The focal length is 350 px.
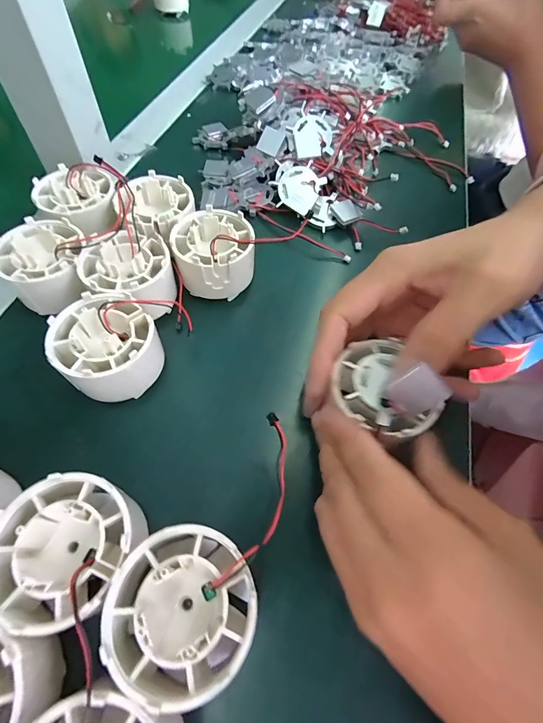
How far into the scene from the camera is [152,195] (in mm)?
246

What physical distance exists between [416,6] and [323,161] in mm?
515

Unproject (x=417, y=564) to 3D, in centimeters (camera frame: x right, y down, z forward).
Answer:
(4.6, 6.4, 10.9)

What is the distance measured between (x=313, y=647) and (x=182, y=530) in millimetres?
146

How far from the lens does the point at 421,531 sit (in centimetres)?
11.5

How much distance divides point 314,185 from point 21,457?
10.62 inches

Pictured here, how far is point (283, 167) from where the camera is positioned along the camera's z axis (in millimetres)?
288

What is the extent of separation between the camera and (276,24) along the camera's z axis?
51.9 centimetres

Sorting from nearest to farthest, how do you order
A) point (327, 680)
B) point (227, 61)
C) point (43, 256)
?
point (327, 680), point (43, 256), point (227, 61)

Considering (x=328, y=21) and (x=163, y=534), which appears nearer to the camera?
(x=163, y=534)

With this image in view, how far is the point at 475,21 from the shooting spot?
37.5 centimetres

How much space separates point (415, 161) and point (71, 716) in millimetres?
435

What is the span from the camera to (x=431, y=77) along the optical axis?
0.491m

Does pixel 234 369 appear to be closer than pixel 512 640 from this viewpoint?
No

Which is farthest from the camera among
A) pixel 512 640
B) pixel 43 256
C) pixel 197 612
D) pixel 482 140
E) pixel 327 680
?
pixel 482 140

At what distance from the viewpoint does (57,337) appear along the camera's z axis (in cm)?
17.8

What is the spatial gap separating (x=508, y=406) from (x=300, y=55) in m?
0.462

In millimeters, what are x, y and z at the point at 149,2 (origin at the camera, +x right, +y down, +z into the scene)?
(-190, -562, 544)

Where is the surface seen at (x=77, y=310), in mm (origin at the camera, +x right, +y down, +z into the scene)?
(-104, -27, 186)

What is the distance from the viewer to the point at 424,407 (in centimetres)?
15.2

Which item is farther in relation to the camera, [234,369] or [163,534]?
[234,369]

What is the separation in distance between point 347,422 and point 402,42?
0.623 meters

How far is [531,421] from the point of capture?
0.256 metres
